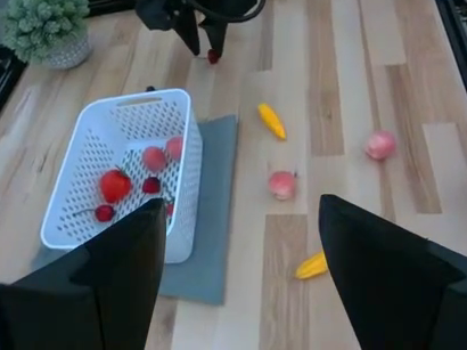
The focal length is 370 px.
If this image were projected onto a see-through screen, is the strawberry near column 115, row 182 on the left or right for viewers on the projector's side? Left
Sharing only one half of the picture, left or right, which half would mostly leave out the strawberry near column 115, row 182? Right
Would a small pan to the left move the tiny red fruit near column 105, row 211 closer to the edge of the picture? No
